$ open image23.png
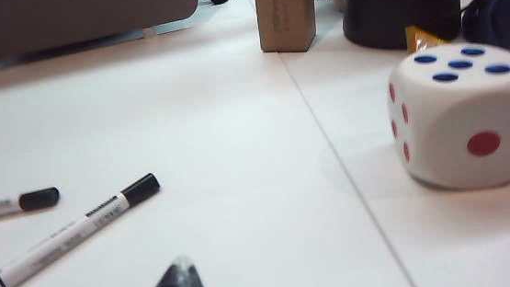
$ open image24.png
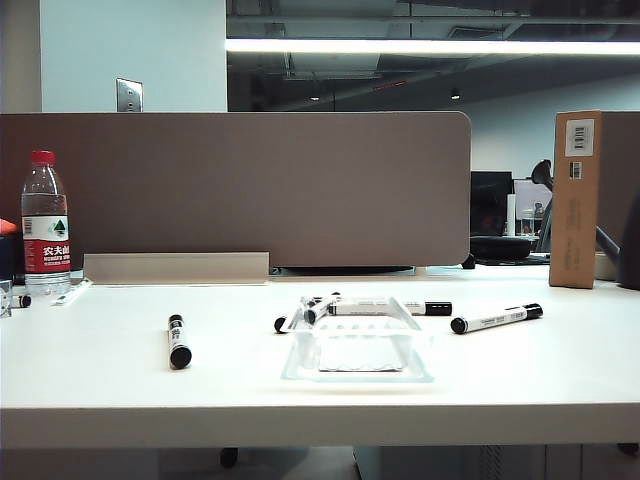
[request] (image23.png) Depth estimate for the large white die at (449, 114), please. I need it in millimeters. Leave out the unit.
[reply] 272
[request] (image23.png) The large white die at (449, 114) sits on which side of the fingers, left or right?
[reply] right
